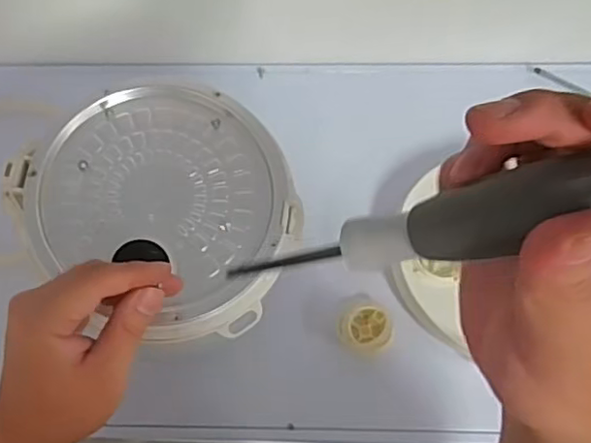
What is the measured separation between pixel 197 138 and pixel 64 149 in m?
0.10

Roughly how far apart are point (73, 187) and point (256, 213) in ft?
0.44

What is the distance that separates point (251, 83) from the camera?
70.5 cm

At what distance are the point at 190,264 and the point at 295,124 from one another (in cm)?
32.9

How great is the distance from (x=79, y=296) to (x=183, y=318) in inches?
4.13

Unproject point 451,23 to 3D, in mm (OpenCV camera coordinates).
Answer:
(181, -247, 832)

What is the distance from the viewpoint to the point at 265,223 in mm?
440

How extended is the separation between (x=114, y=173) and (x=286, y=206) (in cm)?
12.7

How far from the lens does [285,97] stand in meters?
0.71

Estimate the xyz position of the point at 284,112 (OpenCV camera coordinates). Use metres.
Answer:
(-0.020, -0.123, 0.709)

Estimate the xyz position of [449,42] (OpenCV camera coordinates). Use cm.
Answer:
(18.0, -22.6, 83.8)

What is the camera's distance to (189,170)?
444 mm

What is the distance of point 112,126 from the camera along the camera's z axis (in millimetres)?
445

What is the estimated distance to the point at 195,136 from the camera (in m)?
0.45

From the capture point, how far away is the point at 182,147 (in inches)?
17.63

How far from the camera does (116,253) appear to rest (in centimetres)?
41.4

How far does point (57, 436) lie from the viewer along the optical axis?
0.32 metres
